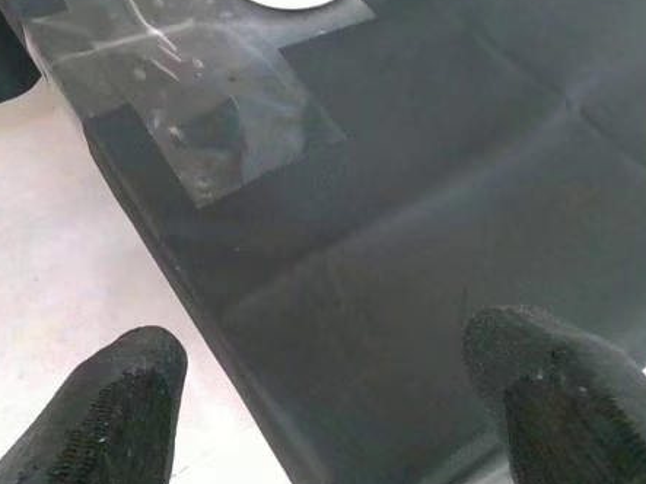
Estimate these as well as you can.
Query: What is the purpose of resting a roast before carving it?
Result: To help it keep its juices
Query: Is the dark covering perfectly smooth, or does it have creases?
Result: It has visible creases running across it.
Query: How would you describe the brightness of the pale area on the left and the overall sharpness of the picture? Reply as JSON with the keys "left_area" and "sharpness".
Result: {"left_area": "very bright", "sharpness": "somewhat soft"}
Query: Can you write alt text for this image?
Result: Two dark gripper fingers held over a dark covered surface, with a shiny clear patch near the top left and a pale area beside it.
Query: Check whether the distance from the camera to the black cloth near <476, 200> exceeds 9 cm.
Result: Yes
